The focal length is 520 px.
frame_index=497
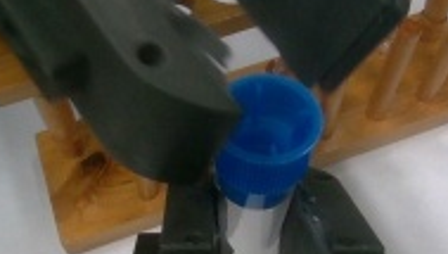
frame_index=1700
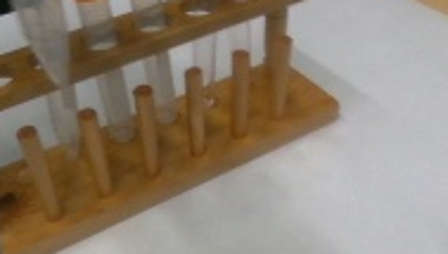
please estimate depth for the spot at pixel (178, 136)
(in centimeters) 32.3 centimeters
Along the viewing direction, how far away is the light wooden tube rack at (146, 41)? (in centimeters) 27.5 centimeters
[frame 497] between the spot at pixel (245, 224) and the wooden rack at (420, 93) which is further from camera The wooden rack at (420, 93)
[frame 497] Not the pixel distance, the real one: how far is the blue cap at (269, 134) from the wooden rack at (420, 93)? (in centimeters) 22.3 centimeters
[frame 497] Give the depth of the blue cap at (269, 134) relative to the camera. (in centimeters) 6.8 centimeters
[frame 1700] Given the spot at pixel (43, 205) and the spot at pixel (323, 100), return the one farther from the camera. The spot at pixel (323, 100)
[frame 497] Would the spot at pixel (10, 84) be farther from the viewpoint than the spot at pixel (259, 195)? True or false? True
